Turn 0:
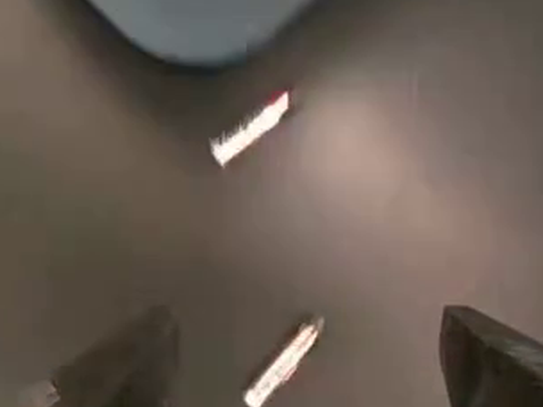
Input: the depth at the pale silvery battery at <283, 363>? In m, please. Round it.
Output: ~0.25 m
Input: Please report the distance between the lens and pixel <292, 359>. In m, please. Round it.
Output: ~0.25 m
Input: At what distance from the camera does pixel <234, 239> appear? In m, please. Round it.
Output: ~0.25 m
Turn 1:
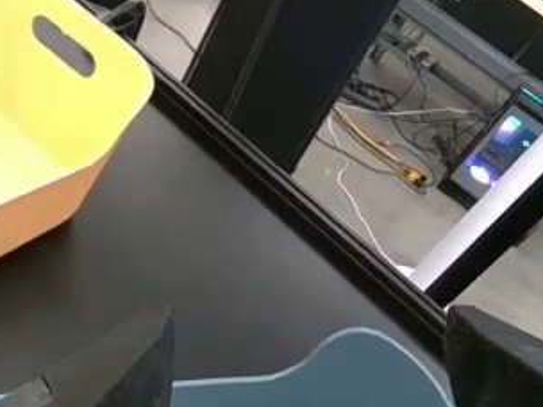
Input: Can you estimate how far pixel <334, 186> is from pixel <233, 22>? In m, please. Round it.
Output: ~0.75 m
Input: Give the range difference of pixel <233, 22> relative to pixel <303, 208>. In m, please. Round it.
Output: ~1.46 m
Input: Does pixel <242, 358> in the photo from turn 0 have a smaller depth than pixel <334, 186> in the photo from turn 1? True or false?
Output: True
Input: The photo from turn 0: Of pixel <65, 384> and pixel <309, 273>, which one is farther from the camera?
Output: Pixel <309, 273>
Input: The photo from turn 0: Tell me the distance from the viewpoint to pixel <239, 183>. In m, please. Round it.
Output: ~0.26 m
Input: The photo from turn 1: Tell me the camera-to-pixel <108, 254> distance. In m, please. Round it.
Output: ~0.42 m
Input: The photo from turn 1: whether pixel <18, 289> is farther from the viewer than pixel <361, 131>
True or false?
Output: False
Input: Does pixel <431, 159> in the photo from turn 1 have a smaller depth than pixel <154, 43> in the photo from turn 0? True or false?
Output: False
